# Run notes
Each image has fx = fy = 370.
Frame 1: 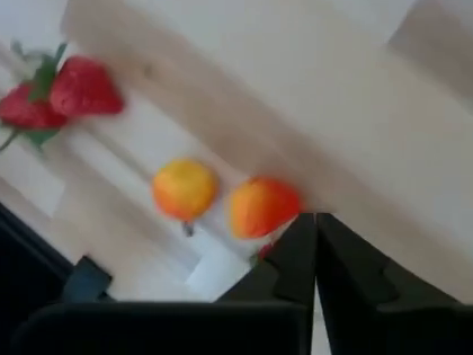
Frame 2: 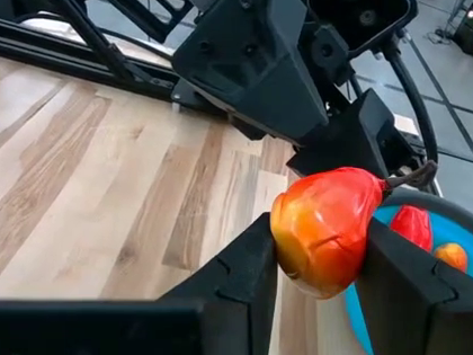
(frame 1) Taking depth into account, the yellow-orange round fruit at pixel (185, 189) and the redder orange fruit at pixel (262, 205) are 0.04 metres apart.
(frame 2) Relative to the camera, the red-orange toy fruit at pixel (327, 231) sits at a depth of 0.08 metres.
